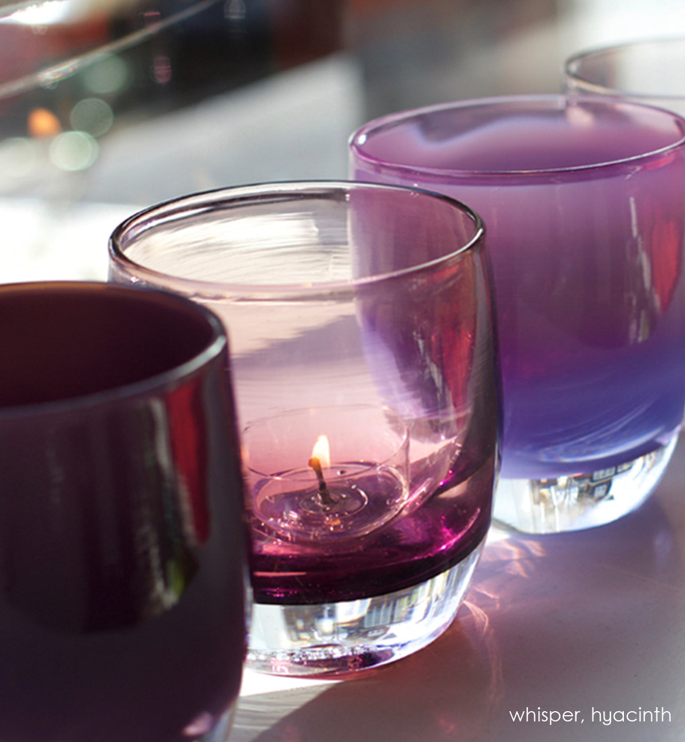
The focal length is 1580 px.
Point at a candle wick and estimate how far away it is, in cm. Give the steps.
Position in the image: (322, 483)
Endpoints: (311, 456), (330, 504)
Apparent size = sqrt((330 - 311)**2 + (504 - 456)**2) = 52 px
Physical size ~ 1.1 cm
Depth = focal length * physical size / apparent size = 1580 * 1.1 / 52 = 33.4 cm
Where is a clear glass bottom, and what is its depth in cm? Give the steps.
Position in the image: (356, 628)
Endpoints: (247, 657), (463, 596)
Apparent size = sqrt((463 - 247)**2 + (657 - 596)**2) = 224 px
Physical size ~ 4.8 cm
Depth = focal length * physical size / apparent size = 1580 * 4.8 / 224 = 33.9 cm
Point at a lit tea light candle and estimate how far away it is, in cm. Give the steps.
Position in the image: (323, 486)
Endpoints: (249, 477), (407, 495)
Apparent size = sqrt((407 - 249)**2 + (495 - 477)**2) = 159 px
Physical size ~ 3.4 cm
Depth = focal length * physical size / apparent size = 1580 * 3.4 / 159 = 33.8 cm
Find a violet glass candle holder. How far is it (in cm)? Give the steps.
Position in the image: (344, 401)
Endpoints: (299, 186), (396, 657)
Apparent size = sqrt((396 - 299)**2 + (657 - 186)**2) = 481 px
Physical size ~ 10.2 cm
Depth = focal length * physical size / apparent size = 1580 * 10.2 / 481 = 33.5 cm
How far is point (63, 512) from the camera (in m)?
0.262
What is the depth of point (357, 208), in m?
0.373
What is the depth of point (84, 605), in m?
0.268
